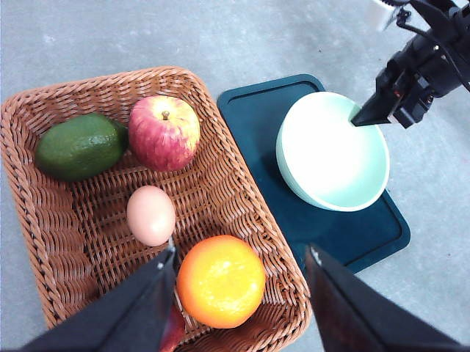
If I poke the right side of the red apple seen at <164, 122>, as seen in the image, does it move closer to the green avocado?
yes
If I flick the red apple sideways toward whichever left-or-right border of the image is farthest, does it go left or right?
right
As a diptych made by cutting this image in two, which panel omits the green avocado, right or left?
right
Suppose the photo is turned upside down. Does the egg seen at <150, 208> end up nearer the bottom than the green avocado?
no
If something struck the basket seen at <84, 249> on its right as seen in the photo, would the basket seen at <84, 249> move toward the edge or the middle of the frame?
the edge
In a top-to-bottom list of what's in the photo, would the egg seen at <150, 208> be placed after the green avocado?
yes
